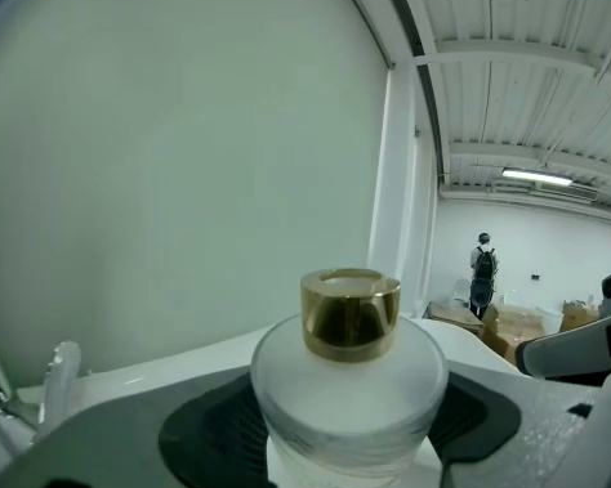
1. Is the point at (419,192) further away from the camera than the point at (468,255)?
Nope
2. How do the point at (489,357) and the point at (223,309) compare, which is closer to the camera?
The point at (223,309)
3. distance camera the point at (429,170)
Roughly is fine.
1.9 m
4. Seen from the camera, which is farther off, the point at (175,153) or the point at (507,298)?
The point at (507,298)
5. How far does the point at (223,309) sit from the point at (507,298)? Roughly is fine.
4.7 m
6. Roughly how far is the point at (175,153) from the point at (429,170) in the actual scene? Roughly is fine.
2.4 m
